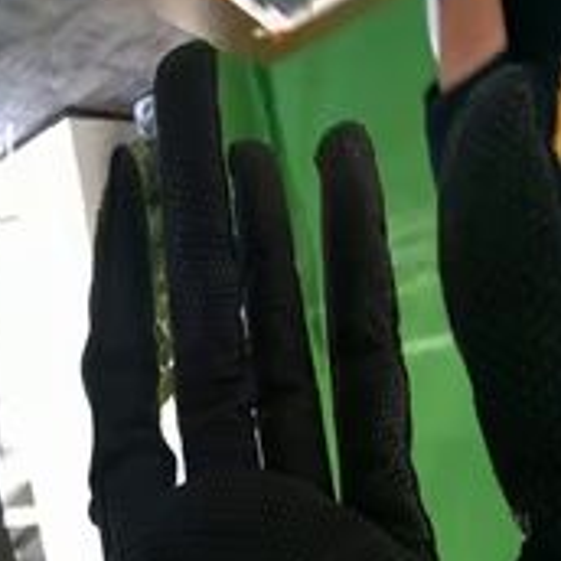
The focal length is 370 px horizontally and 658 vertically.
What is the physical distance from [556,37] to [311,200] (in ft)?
2.705

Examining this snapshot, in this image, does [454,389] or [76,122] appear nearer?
[454,389]

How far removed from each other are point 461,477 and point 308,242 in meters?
0.711

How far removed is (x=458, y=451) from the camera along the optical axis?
1.298 metres

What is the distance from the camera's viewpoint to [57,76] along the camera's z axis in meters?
1.870

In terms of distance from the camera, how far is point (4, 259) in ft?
8.119

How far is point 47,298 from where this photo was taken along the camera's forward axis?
249.4 centimetres

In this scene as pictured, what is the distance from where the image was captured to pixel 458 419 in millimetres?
1288

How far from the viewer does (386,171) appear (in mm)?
1201

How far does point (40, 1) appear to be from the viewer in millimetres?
1441

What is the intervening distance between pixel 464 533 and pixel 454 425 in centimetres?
22.7

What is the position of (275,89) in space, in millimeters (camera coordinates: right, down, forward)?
(-20, -378, 1321)

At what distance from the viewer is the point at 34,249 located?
244.3 centimetres

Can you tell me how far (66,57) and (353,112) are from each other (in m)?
1.430

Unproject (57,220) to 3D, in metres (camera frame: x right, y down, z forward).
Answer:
(-1.495, -0.227, 2.398)

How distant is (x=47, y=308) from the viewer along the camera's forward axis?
2.505m

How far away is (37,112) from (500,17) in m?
2.324

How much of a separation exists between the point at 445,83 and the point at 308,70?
29.08 inches

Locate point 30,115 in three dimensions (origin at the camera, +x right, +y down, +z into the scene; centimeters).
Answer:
(-145.4, -54.0, 209.3)
